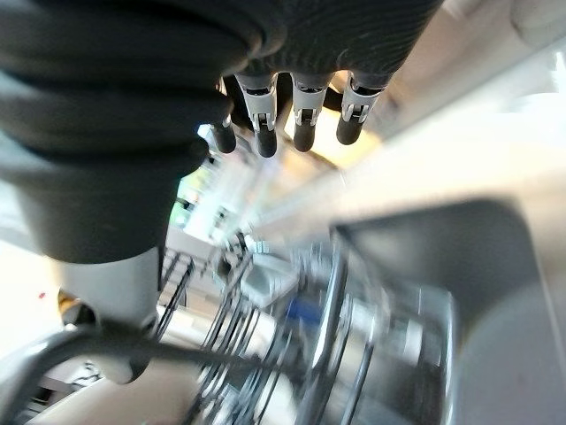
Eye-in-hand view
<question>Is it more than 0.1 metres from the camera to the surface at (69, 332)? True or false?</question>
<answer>false</answer>
